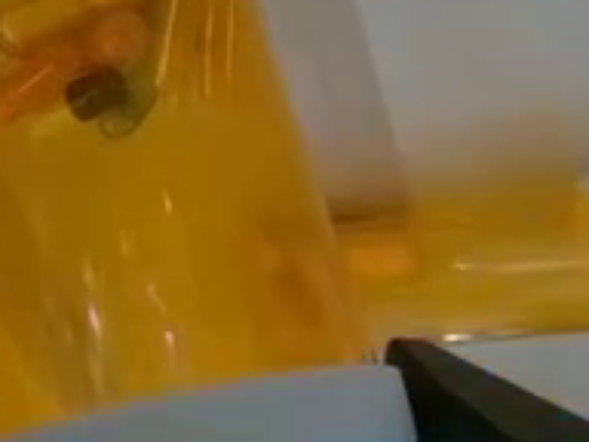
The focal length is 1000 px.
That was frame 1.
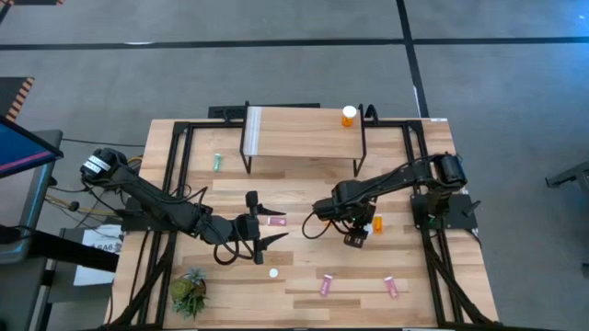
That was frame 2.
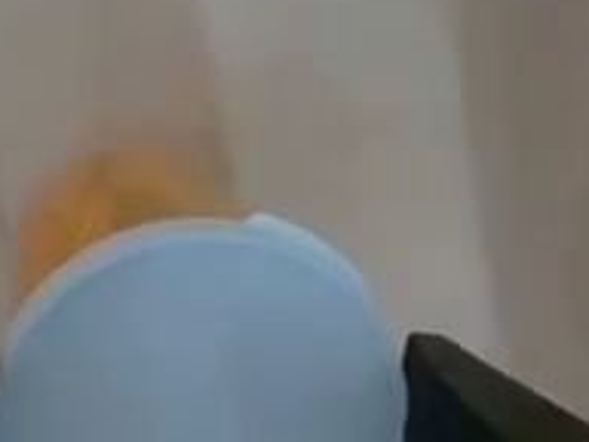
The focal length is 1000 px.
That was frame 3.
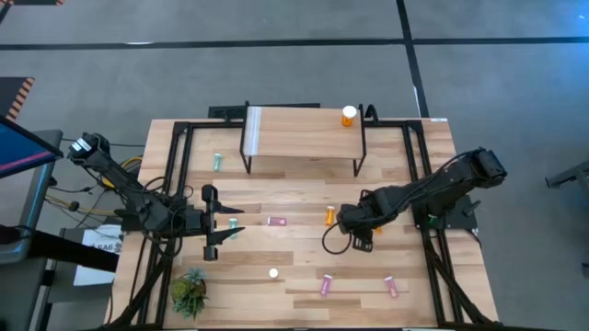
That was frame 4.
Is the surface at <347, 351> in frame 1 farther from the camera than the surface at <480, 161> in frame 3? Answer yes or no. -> no
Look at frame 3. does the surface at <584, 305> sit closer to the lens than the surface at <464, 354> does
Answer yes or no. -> no
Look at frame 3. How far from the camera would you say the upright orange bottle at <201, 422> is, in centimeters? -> 9.7 cm
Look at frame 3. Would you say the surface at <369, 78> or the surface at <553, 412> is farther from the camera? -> the surface at <369, 78>
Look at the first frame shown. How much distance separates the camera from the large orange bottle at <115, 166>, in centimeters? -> 9.4 cm
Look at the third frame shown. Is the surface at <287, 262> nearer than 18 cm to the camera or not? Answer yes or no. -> yes
